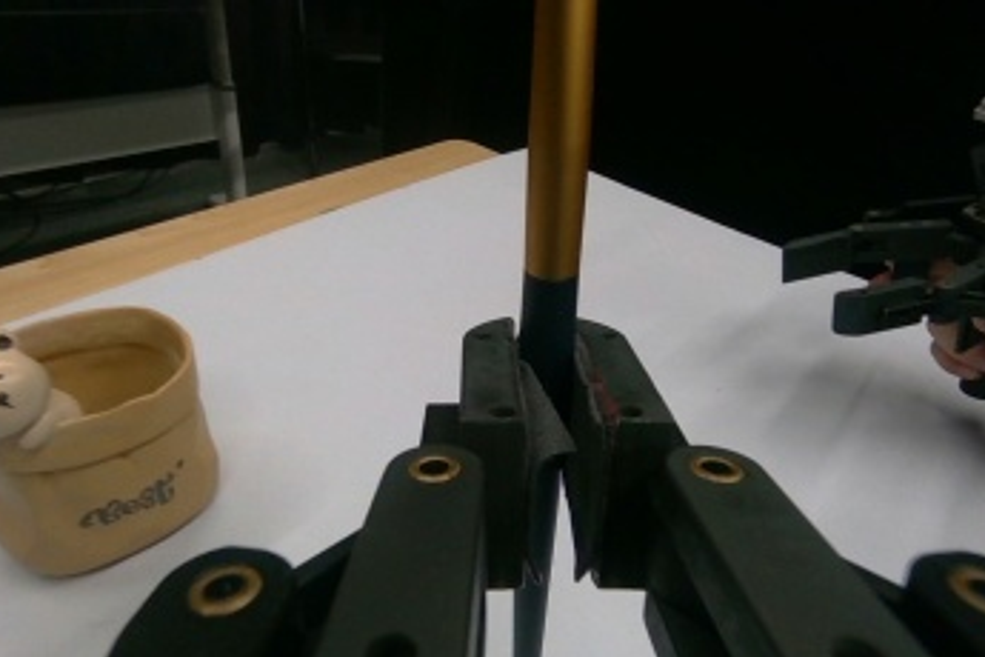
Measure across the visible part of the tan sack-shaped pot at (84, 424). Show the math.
Real size: about 9.7 cm
Opposite edges: (15, 333), (162, 536)
Apparent size = sqrt((162 - 15)^2 + (536 - 333)^2) = 251 px
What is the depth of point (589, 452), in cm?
8.4
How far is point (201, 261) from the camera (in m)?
0.43
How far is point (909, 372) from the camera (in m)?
0.43
